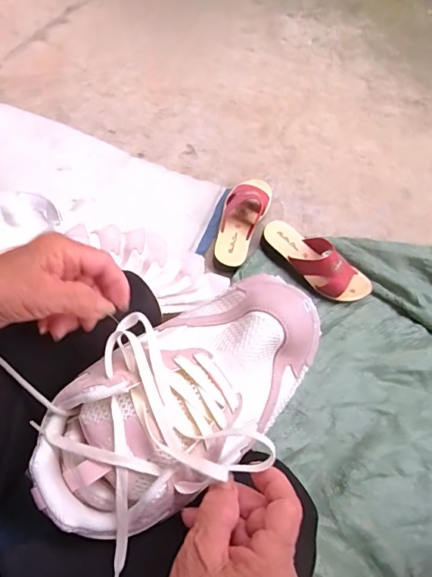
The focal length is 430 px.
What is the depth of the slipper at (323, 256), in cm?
83.1
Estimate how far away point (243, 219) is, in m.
0.845
